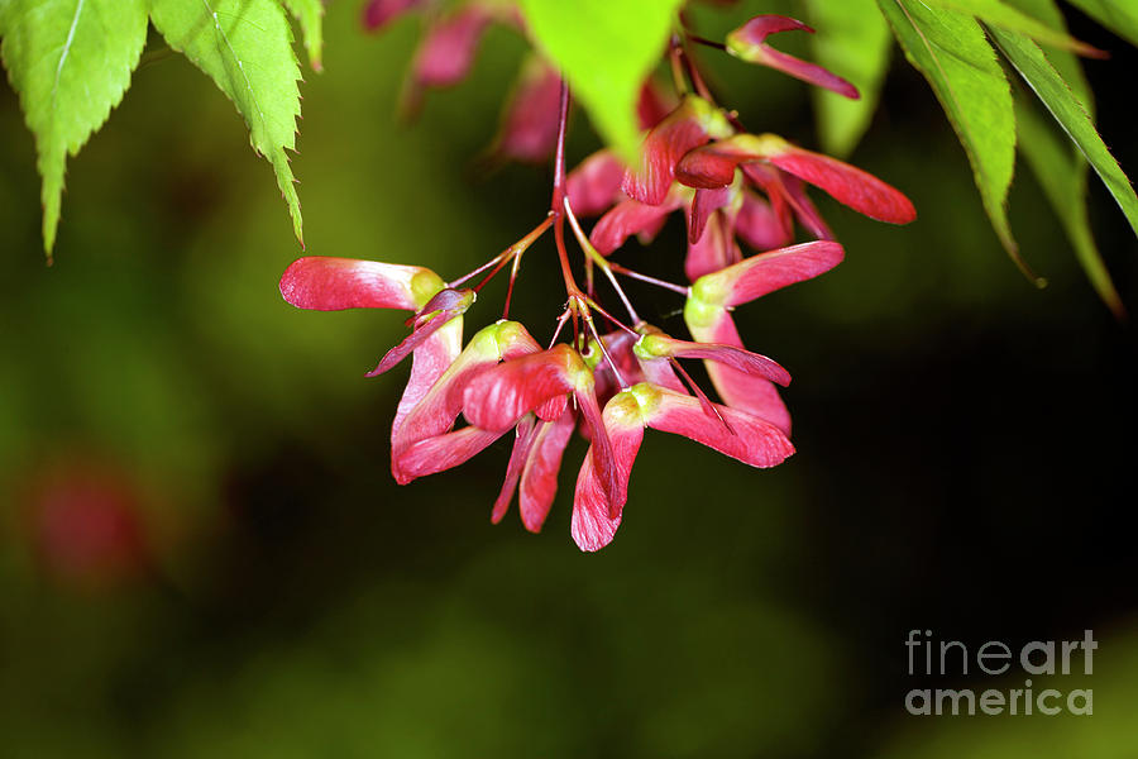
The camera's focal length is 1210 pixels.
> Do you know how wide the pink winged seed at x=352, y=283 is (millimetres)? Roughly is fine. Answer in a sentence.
The true width of the pink winged seed at x=352, y=283 is 5 millimeters.
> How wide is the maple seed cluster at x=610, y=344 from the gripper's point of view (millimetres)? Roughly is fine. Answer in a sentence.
Measured across, the maple seed cluster at x=610, y=344 comes to 57 millimeters.
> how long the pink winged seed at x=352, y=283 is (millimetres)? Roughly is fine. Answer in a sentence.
The overall length of the pink winged seed at x=352, y=283 works out to 16 millimeters.
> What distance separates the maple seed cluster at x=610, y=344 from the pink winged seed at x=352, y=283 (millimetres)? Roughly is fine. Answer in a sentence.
The direct distance between the maple seed cluster at x=610, y=344 and the pink winged seed at x=352, y=283 works out to 26 millimeters.
